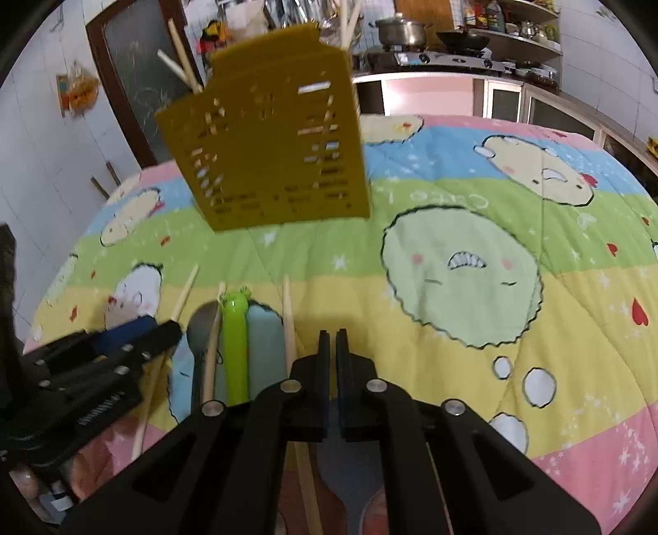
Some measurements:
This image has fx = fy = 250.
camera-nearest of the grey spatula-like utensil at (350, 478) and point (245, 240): grey spatula-like utensil at (350, 478)
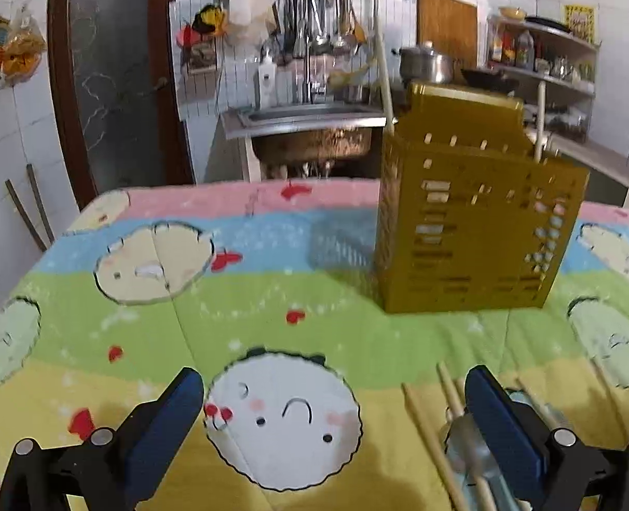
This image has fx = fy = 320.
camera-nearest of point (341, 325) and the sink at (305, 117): point (341, 325)
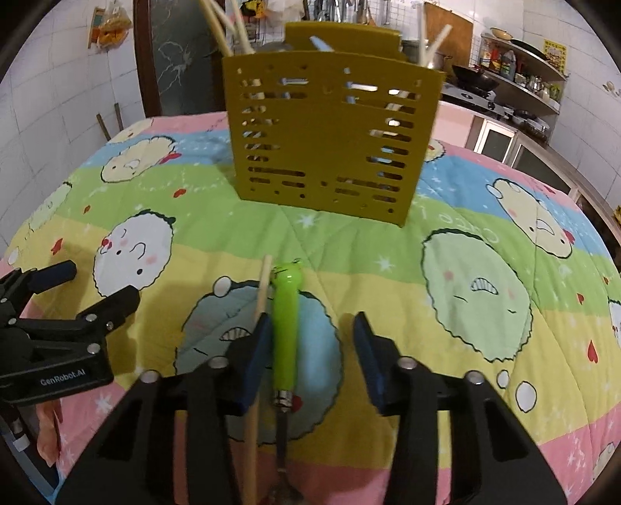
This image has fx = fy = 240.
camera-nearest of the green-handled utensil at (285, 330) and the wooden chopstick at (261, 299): green-handled utensil
